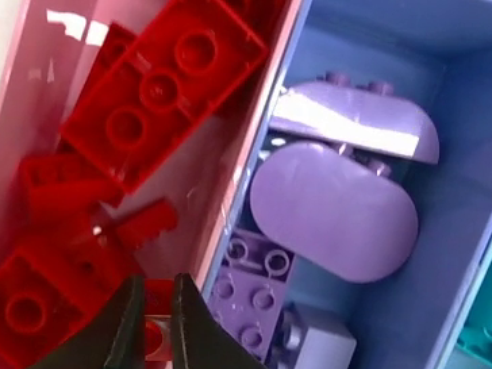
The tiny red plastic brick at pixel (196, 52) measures 1.2 in across.
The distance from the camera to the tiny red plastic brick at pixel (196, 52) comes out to 6.4 in.
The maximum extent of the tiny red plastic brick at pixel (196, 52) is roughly 2.5 in.
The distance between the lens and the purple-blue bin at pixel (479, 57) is 7.3 in.
